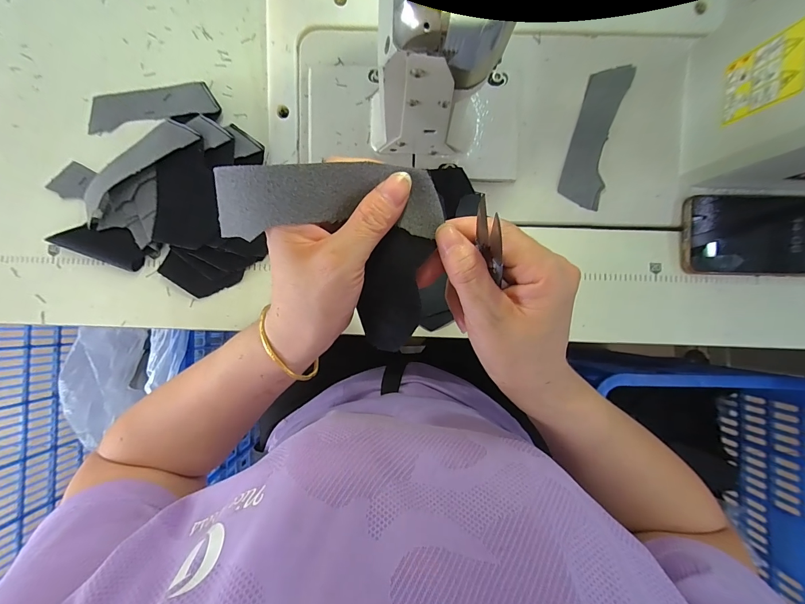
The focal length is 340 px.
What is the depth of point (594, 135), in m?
0.327
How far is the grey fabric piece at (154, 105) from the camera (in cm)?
33.9
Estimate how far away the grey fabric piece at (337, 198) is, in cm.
18.6
